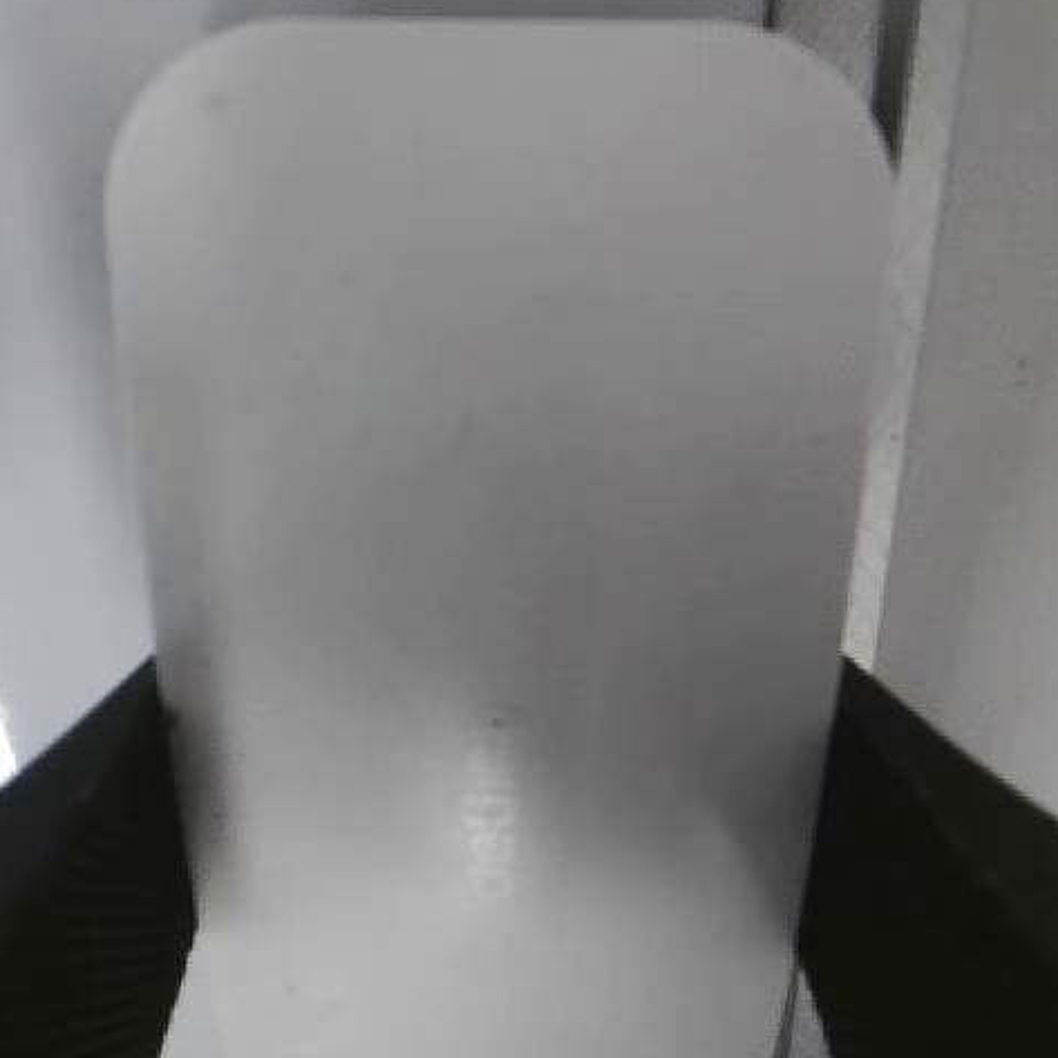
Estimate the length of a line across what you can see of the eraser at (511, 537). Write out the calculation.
True span ≈ 6.1 cm
Edge pixels: (148, 537), (851, 537)
Span in the image = 851 - 148 = 703 px
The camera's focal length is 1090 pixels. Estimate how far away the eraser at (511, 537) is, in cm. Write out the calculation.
Distance = focal length * true span / span in the image = 1090 * 6.1 / 703 = 9.5 cm
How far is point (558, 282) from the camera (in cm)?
8.7
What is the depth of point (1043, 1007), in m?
0.06
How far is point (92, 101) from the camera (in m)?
0.11
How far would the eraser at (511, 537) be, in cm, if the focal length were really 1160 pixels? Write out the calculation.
Distance = focal length * true span / span in the image = 1160 * 6.1 / 703 = 10.1 cm
